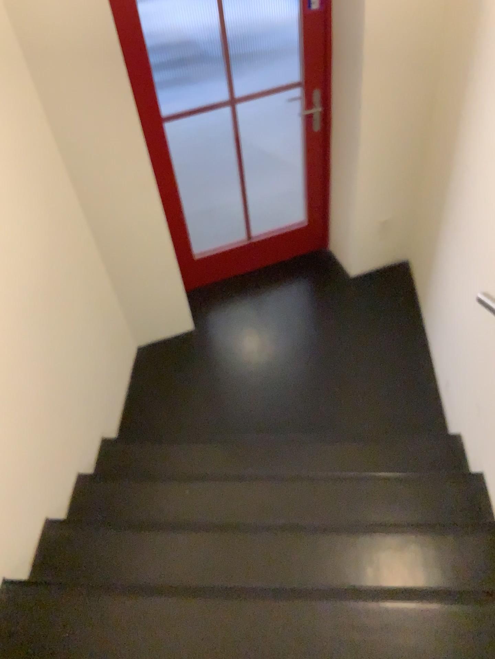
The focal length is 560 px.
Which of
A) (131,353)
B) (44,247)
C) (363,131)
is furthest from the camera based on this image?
(131,353)

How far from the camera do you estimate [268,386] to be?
2992 mm

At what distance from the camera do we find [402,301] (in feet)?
10.9

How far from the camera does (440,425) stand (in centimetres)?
263

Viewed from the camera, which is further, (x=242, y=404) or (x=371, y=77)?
(x=242, y=404)

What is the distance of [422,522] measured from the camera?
199 centimetres

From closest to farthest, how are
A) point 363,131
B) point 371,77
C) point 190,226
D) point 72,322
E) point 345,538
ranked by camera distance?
1. point 345,538
2. point 72,322
3. point 371,77
4. point 363,131
5. point 190,226

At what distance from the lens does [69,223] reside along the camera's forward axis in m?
2.38

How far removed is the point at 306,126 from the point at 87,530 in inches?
88.0

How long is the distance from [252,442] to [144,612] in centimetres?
109

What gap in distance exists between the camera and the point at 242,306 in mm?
3410

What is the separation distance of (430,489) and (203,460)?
0.98m

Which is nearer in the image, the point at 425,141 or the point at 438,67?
the point at 438,67

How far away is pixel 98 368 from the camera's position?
8.78 feet

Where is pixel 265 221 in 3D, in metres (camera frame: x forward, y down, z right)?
(3.87, -0.74, 0.12)

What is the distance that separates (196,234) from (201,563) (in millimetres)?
2617

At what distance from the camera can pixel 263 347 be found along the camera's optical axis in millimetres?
3182

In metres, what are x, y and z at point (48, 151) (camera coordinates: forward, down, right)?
(2.20, -0.70, -0.79)

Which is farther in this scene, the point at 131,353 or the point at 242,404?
the point at 131,353

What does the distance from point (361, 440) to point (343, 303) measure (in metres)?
1.03

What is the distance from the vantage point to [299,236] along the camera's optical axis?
3543mm

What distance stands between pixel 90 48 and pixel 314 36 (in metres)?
1.08

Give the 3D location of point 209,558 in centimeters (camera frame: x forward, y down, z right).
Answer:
(189, 79, -13)
